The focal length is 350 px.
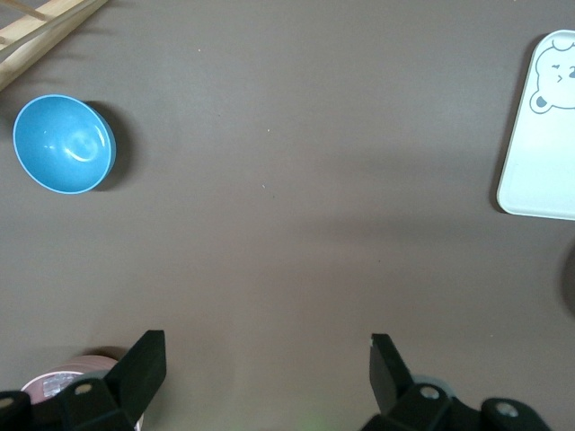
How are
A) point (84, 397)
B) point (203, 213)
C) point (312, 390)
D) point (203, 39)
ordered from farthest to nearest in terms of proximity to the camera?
point (312, 390) → point (203, 213) → point (203, 39) → point (84, 397)

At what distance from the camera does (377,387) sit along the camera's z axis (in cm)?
13.7

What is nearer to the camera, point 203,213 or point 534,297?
point 203,213

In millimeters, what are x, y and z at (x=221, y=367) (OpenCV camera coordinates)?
(-124, 266, 622)

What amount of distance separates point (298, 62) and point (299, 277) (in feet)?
1.096

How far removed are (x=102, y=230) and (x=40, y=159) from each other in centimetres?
13.4

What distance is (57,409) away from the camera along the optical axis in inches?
3.93

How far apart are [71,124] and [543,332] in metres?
0.842

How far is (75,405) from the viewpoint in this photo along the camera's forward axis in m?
0.097

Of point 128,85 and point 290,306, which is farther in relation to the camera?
point 290,306

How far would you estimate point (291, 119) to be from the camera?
1.705ft

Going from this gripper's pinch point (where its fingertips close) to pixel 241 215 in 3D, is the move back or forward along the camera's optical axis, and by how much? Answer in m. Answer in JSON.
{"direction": "forward", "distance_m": 0.390}

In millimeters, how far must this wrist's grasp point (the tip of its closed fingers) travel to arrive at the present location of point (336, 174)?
407

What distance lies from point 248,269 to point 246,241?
5.0 centimetres

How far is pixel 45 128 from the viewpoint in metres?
0.488

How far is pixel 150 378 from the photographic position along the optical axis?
0.444 ft

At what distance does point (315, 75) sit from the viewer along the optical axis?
1.656ft

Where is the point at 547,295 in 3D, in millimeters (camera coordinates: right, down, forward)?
(443, 132, 594)

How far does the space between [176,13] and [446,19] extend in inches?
14.95

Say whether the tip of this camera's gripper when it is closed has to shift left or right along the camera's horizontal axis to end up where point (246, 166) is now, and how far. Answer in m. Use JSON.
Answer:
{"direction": "left", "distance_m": 0.057}

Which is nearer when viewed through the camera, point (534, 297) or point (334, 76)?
point (334, 76)

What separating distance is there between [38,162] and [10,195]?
107 mm

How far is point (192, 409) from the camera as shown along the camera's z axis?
2.111 feet

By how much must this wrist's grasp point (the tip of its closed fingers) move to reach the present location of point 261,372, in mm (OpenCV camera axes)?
(-41, 213, 460)

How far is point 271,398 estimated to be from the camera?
0.639 metres

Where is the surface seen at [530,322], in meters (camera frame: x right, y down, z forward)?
(0.422, 0.182, 0.606)

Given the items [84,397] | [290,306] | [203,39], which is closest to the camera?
[84,397]
